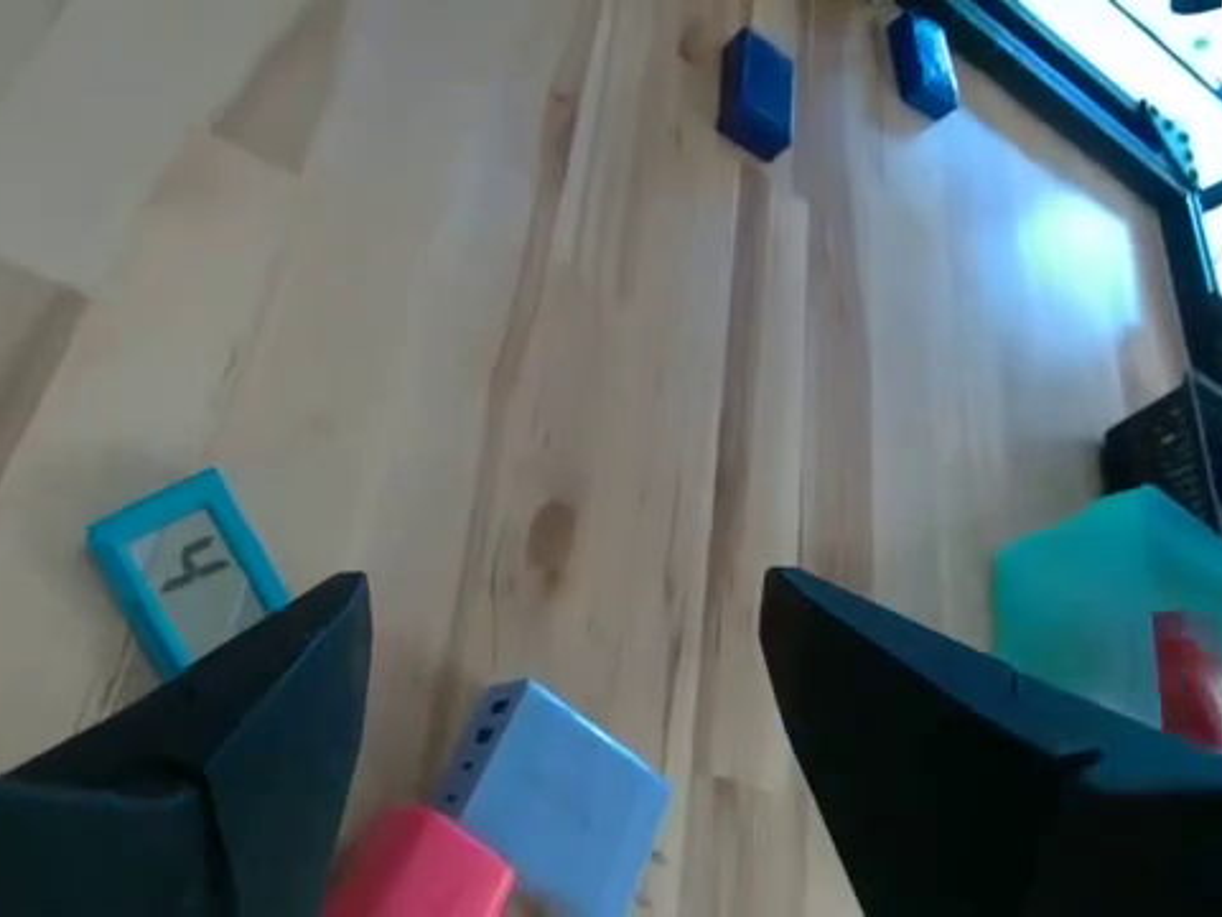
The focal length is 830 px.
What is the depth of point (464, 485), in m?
0.267
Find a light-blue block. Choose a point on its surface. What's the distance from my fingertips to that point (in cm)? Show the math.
Where the fingertips would meet: pixel (586, 599), depth ≈ 10.9 cm
Light-blue block: pixel (553, 793), depth ≈ 21.8 cm
Forward = object depth − fingertip depth = 21.8 − 10.9 = 10.9 cm
Right of the fingertips ≈ 0.2 cm
Down from the fingertips ≈ 7.0 cm
Total distance = √(forward² + right² + down²) = √(10.9² + 0.2² + 7.0²) = 13.0 cm
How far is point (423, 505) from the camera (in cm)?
25.8
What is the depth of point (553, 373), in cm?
29.9
